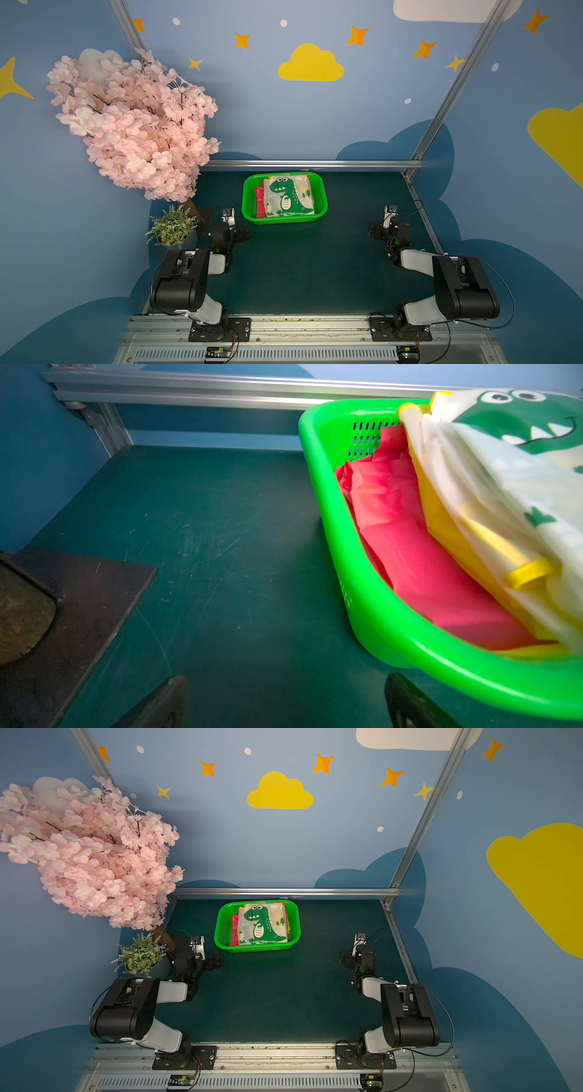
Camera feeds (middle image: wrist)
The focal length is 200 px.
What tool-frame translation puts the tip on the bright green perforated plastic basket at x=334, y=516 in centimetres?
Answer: Right: 2 cm / up: 6 cm / forward: 4 cm.
